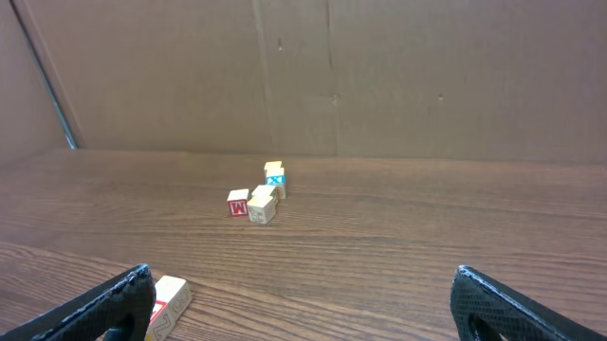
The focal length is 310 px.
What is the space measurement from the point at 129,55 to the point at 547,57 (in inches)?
32.90

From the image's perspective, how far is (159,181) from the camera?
631 mm

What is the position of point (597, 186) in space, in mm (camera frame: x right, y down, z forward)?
(434, 25, 447)

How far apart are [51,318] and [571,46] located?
62.6cm

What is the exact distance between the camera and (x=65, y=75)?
84.3cm

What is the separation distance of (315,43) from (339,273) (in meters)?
0.415

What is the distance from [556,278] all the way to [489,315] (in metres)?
0.323

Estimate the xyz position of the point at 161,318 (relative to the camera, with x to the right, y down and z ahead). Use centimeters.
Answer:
(-13.3, 14.3, 29.1)

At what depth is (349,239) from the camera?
0.401 meters

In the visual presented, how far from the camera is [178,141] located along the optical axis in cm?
79.2

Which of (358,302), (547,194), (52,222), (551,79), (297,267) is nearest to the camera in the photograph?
(358,302)

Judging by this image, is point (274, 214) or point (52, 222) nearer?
point (274, 214)

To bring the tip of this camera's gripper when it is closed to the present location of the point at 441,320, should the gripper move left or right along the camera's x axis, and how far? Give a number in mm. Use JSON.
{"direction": "right", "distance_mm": 129}

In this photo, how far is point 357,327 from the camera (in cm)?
28.4

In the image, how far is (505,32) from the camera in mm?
465

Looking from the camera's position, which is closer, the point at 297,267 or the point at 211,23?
the point at 297,267

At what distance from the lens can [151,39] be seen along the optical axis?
688 mm

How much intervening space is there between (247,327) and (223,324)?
2.5 cm

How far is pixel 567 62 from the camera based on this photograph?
0.456 meters

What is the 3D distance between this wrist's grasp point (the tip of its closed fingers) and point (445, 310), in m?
0.258

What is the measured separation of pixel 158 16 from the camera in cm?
65.8

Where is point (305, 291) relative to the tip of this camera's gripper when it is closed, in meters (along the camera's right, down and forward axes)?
(0.006, 0.096, 0.235)

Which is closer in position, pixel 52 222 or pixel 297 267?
pixel 297 267

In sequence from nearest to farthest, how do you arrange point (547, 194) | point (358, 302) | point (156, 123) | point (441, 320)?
1. point (441, 320)
2. point (358, 302)
3. point (547, 194)
4. point (156, 123)

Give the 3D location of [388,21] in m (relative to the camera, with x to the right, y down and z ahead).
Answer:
(0.147, -0.248, 0.512)

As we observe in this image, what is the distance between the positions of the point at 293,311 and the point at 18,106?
1.058m

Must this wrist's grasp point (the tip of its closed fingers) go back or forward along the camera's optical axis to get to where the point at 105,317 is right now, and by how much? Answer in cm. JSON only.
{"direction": "back", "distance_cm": 2.3}
